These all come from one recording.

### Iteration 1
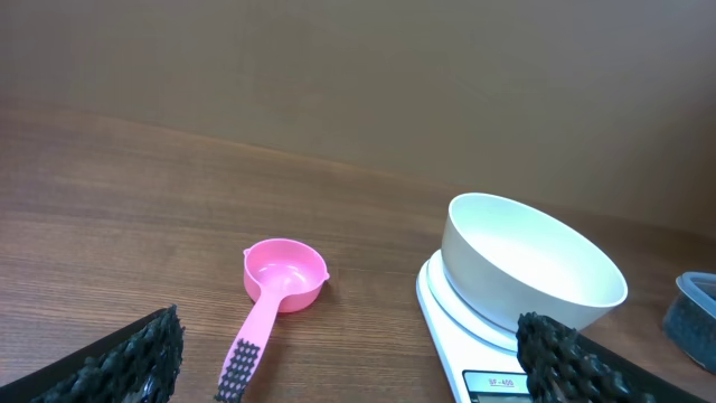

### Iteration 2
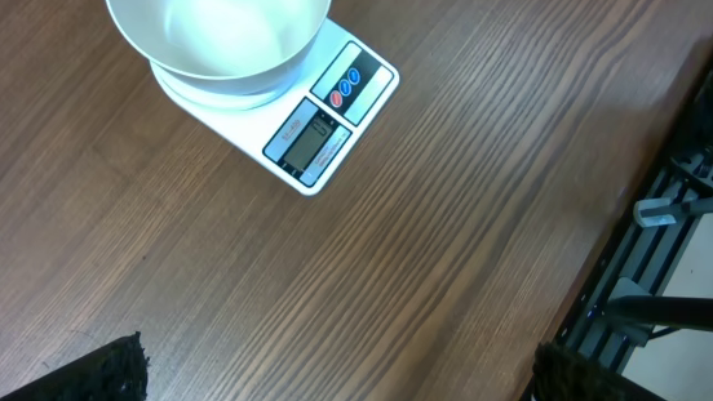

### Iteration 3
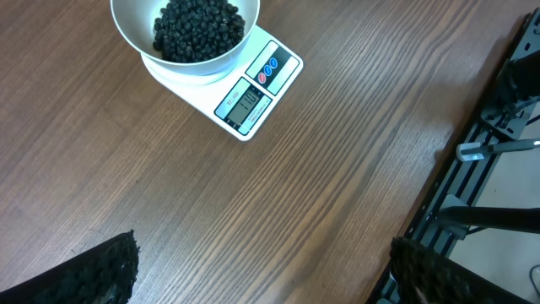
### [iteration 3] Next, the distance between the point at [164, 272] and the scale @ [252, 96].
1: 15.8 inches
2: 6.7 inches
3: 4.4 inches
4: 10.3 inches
4

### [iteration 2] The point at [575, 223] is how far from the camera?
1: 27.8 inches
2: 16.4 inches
2

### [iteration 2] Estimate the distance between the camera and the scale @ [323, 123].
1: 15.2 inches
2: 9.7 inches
1

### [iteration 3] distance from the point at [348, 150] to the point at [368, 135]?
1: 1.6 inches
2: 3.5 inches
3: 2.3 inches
1

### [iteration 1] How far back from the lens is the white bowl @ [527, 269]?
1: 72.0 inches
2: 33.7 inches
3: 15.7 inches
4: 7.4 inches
3

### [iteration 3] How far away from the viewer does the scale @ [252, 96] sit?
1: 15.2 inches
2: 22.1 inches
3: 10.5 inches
1

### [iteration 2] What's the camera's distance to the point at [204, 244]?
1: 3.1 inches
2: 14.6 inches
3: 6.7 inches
2

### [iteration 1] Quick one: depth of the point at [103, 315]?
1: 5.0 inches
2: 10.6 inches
2

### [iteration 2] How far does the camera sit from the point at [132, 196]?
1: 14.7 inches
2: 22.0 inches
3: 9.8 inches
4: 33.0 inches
1

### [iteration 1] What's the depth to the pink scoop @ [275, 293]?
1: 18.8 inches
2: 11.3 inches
2

